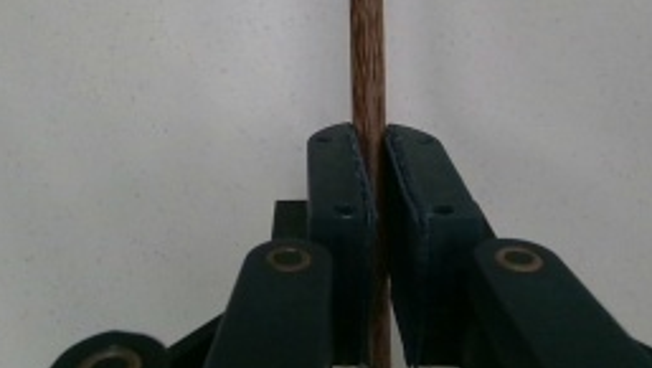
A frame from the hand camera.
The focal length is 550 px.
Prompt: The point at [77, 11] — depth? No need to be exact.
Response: 14 cm

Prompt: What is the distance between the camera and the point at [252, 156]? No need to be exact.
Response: 13 cm

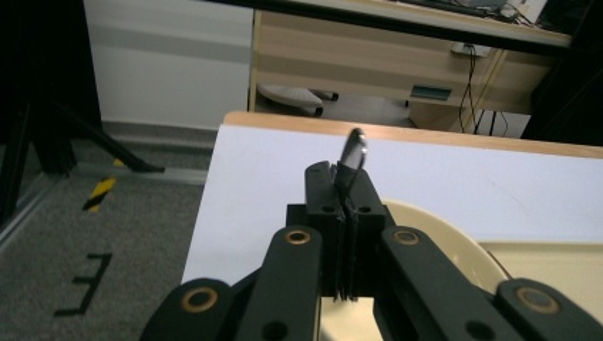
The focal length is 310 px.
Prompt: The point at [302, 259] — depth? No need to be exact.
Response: 6 cm

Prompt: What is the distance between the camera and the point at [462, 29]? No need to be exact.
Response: 109 cm

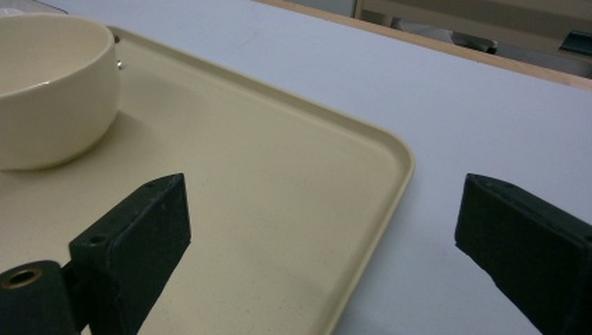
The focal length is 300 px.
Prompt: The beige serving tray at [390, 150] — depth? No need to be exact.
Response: 22 cm

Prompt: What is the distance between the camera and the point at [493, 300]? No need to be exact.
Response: 15 cm

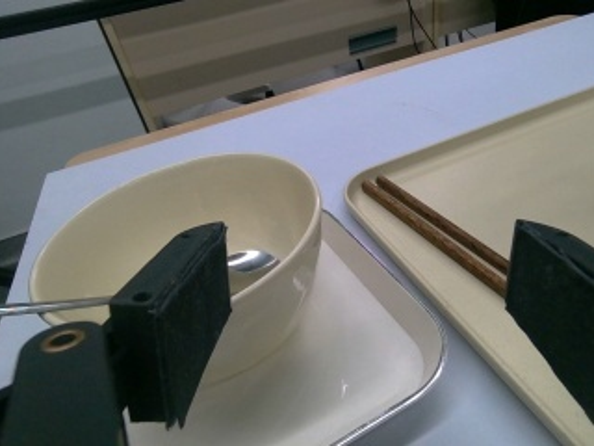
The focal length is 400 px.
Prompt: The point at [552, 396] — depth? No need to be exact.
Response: 15 cm

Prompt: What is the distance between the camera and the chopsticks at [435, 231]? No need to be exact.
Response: 23 cm

